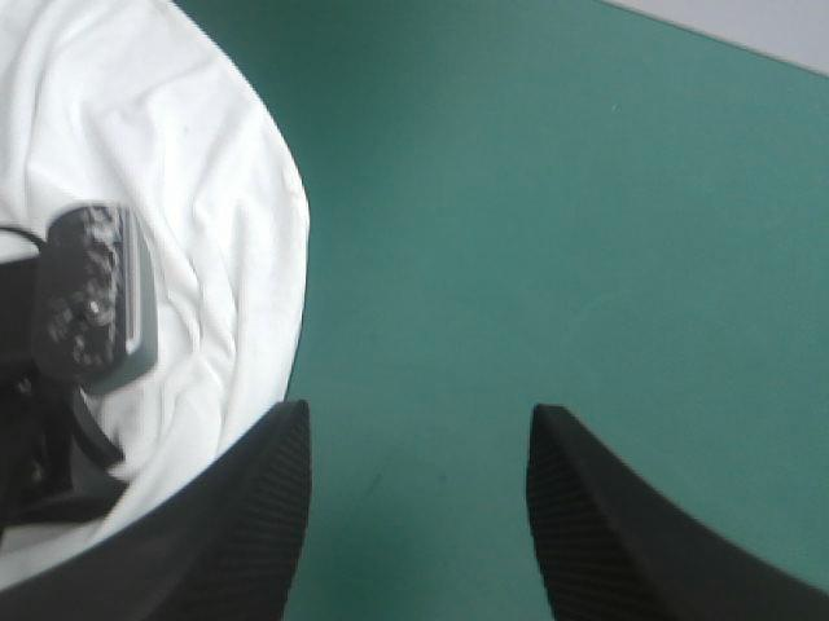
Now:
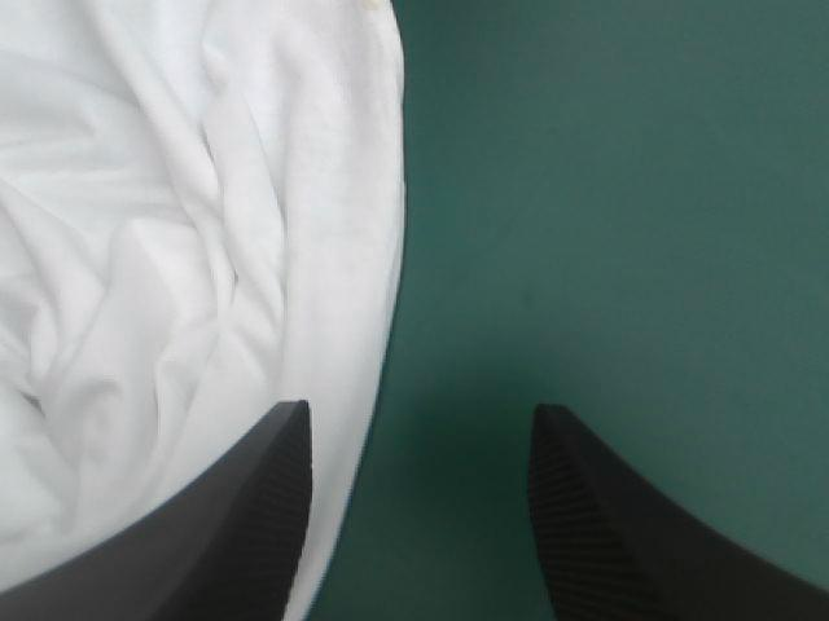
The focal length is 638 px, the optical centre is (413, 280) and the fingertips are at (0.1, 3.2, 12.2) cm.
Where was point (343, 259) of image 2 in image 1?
[270, 322]
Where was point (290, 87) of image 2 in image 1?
[243, 231]
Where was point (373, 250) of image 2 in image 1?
[288, 318]
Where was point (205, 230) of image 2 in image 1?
[186, 309]
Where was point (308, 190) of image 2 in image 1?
[252, 286]
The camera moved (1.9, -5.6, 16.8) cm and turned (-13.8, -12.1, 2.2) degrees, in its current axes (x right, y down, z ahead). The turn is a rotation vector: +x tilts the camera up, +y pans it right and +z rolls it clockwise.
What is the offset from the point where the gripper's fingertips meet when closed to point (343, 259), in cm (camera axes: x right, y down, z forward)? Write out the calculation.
Match in image 1: (270, 322)
Lens distortion: small
Corrected for the turn = (270, 322) rotated by (13.8, 12.1, -2.2) degrees = (405, 170)
Disparity in y = 170 - 259 = -89 px
Pixels from centre = 170 - 280 = -110 px
Depth = (focal length * move down - pixels from centre * move ahead) / disparity = (638 * (-5.6) - (-110) * 16.8) / (-89) = (-3572.8 - (-1848)) / (-89) = -1724.8 / (-89) = 19.4 cm
Right of the camera = (x - centre x) * depth / focal length = (343 - 413) * 19.4 / 638 = -2.1 cm
Down from the camera = (y - centre y) * depth / focal length = (259 - 280) * 19.4 / 638 = -0.6 cm
From the fingertips = (right, down, depth) - fingertips = (-2.1, -0.6, 19.4) - (0.1, 3.2, 12.2) = (-2.2, -3.8, 7.2) cm
Between the fingers? no
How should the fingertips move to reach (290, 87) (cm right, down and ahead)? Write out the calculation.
Match in image 1: (243, 231)
Lens distortion: small
Corrected for the turn = (243, 231) rotated by (13.8, 12.1, -2.2) degrees = (373, 79)
Disparity in x = 373 - 290 = 83 px
Pixels from centre = 373 - 413 = -40 px
Depth = (focal length * move right - pixels from centre * move ahead) / disparity = (638 * 1.9 - (-40) * 16.8) / 83 = (1212.2 - (-672)) / 83 = 1884.2 / 83 = 22.7 cm
Right of the camera = (x - centre x) * depth / focal length = (290 - 413) * 22.7 / 638 = -4.4 cm
Down from the camera = (y - centre y) * depth / focal length = (87 - 280) * 22.7 / 638 = -6.9 cm
From the fingertips = (right, down, depth) - fingertips = (-4.4, -6.9, 22.7) - (0.1, 3.2, 12.2) = (-4.5, -10.1, 10.5) cm
Between the fingers? no
